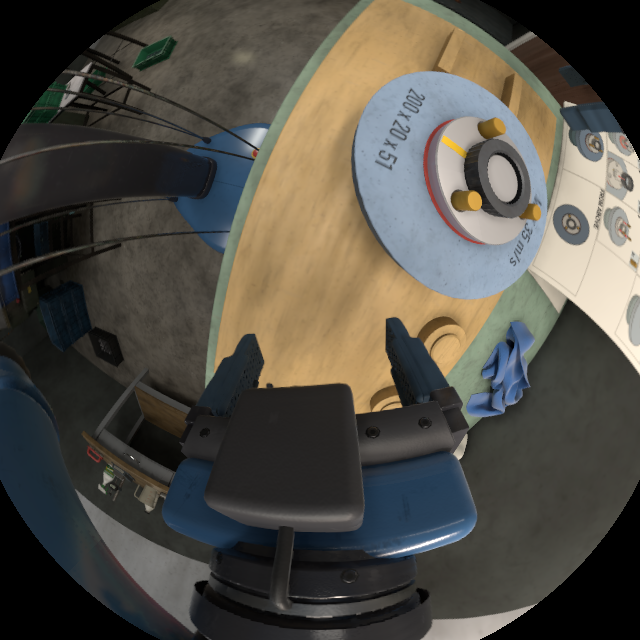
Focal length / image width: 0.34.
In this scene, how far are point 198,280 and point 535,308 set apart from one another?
4.655ft

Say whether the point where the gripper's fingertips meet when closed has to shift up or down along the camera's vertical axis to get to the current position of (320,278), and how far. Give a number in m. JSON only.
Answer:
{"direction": "up", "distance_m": 0.061}

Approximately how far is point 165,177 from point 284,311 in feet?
1.882

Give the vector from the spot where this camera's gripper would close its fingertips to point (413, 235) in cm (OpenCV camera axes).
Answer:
(6.4, -7.5, -2.5)

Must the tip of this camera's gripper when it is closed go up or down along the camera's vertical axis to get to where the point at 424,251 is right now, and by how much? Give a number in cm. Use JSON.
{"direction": "up", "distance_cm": 6.5}

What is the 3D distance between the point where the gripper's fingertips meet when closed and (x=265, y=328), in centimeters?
12.2

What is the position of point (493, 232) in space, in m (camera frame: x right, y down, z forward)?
(0.126, -0.064, 0.112)

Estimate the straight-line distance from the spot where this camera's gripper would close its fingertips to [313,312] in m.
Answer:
0.094

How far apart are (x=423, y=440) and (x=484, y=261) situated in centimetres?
15.7

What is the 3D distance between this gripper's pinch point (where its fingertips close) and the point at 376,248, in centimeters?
12.1

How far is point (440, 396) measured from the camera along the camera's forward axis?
7.6cm

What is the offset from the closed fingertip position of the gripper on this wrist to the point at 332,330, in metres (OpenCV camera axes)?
(0.014, -0.004, 0.101)

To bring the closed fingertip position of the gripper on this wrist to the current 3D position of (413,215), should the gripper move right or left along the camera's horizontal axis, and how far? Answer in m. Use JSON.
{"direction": "right", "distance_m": 0.063}

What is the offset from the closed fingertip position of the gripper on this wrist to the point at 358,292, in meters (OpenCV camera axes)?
(0.042, -0.047, 0.078)

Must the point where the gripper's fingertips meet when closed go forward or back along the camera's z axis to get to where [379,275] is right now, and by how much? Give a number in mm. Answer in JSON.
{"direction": "forward", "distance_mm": 68}

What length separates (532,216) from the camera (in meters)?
0.088

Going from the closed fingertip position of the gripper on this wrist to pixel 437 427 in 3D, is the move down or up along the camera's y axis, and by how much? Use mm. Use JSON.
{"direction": "down", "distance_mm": 18}

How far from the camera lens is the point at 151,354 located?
4.600 feet

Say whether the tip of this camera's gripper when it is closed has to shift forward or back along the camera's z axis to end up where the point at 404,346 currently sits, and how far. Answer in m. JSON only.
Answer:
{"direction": "back", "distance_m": 0.043}

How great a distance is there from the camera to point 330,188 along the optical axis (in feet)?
0.607
